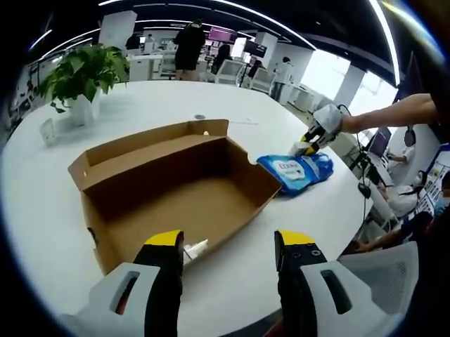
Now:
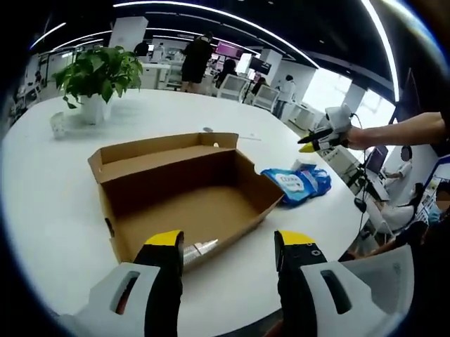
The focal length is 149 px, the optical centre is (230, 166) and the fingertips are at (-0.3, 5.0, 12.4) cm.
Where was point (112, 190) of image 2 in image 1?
[98, 194]
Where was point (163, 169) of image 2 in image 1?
[151, 165]
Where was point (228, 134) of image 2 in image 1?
[218, 121]
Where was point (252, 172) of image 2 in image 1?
[246, 161]
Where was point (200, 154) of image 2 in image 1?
[189, 144]
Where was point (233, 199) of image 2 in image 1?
[227, 190]
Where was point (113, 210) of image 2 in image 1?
[100, 214]
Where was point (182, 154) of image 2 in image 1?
[171, 146]
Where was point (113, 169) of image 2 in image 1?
[99, 171]
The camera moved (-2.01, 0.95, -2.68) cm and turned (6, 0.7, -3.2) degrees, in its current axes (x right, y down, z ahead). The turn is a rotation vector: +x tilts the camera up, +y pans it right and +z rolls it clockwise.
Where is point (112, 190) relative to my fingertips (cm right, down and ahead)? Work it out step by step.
Match in image 1: (98, 194)
Lens distortion: too large to triangulate
Depth by eye ≈ 17.2 cm
Right of the camera ≈ -18.2 cm
Down from the camera ≈ 3.6 cm
Offset = (right, down, depth) - fingertips = (-18.2, 3.6, 17.2) - (-0.3, 5.0, 12.4) = (-17.9, -1.4, 4.8) cm
Between the fingers? no
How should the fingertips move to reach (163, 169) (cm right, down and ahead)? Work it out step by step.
Match in image 1: (151, 165)
Lens distortion: too large to triangulate
Depth by eye ≈ 23.1 cm
Right of the camera ≈ -11.3 cm
Down from the camera ≈ 0.4 cm
Offset = (right, down, depth) - fingertips = (-11.3, 0.4, 23.1) - (-0.3, 5.0, 12.4) = (-11.0, -4.6, 10.7) cm
Between the fingers? no
